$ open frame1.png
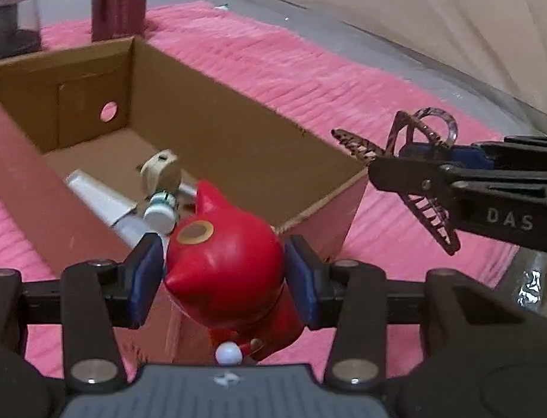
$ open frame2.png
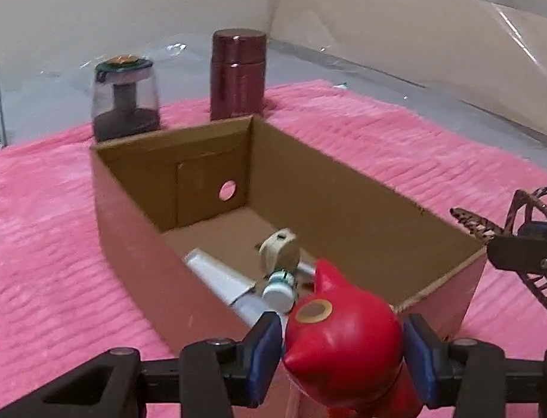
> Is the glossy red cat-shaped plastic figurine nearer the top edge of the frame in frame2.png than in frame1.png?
no
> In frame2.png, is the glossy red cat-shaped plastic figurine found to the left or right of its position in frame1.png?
right
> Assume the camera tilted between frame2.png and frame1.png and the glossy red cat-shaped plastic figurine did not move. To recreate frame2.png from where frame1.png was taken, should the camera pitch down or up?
up
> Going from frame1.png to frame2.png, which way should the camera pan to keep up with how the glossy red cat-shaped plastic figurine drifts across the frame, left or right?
right
